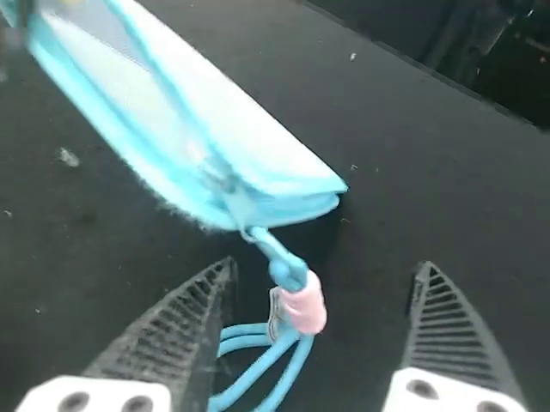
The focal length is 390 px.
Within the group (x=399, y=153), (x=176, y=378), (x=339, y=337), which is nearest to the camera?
(x=176, y=378)

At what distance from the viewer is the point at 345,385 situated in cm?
20.5

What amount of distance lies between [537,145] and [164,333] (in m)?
0.368

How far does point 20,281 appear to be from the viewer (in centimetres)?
21.4

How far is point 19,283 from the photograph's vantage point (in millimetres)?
213

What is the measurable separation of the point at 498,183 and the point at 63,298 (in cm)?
31.4

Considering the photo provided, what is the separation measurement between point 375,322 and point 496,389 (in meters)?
0.155

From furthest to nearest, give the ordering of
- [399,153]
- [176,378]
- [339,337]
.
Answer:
[399,153], [339,337], [176,378]

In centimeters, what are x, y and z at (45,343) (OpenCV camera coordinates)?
(-11.3, 7.1, 19.6)

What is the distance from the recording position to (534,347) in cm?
23.1

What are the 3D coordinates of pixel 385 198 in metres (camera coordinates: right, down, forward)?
(0.085, -0.004, 0.285)

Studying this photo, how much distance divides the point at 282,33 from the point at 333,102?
0.113m

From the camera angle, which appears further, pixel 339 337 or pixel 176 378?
pixel 339 337

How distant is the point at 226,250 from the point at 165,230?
0.133 feet

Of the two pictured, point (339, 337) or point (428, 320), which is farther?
point (339, 337)

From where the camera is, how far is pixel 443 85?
37.9 cm

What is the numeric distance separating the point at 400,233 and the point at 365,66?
19.2 cm

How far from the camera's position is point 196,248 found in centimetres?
23.8

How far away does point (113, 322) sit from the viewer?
0.676ft

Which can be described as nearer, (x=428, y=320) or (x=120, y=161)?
(x=428, y=320)

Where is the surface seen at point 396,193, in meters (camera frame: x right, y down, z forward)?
(0.094, -0.007, 0.290)

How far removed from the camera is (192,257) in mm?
235

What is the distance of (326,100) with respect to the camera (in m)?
0.344
